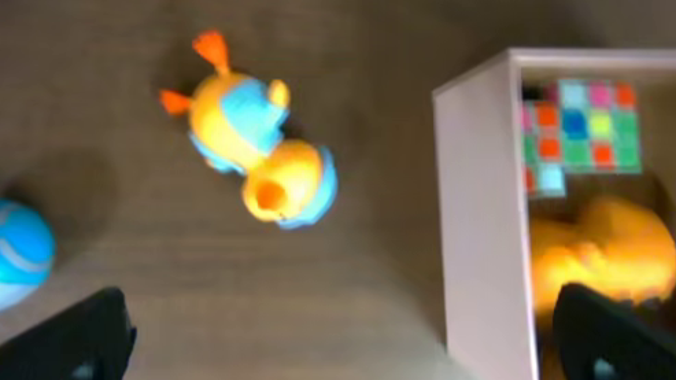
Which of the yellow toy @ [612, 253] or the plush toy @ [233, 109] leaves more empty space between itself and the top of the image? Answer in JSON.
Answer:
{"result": "the yellow toy"}
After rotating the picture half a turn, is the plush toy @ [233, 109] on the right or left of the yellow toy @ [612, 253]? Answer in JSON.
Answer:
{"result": "right"}
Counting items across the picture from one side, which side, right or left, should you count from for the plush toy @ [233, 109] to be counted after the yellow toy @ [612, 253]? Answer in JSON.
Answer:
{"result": "right"}
